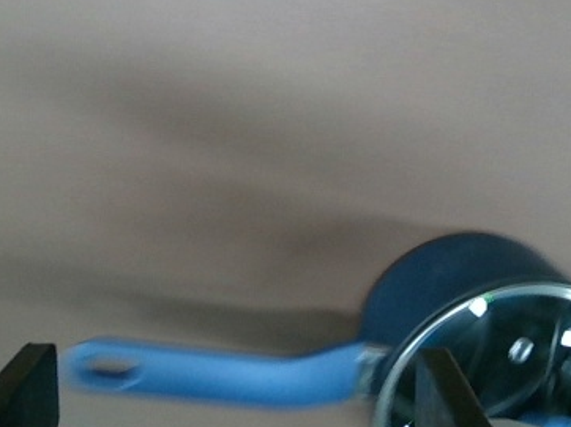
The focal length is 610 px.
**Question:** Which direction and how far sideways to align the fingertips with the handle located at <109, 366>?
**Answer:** 0.080 meters left

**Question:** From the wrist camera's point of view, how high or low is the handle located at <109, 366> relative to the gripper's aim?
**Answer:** 0.079 meters down

